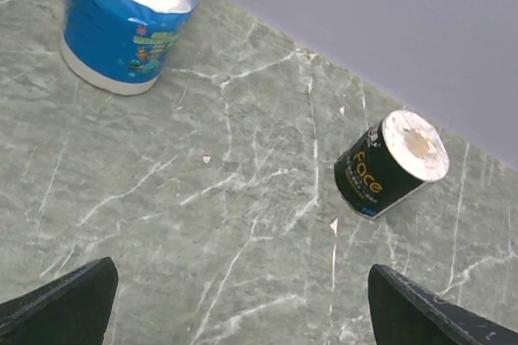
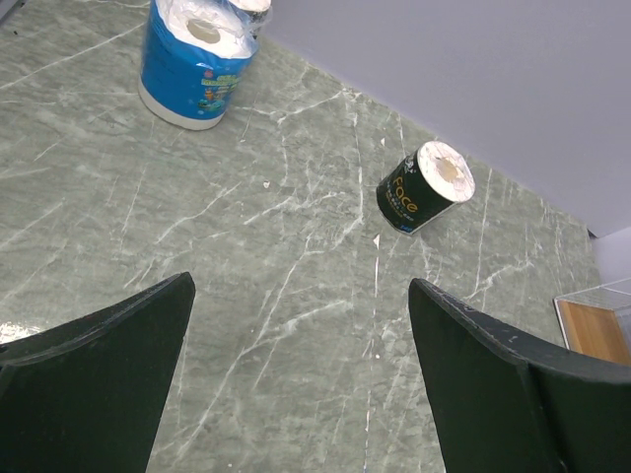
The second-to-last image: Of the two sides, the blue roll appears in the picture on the left.
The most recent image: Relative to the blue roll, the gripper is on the right.
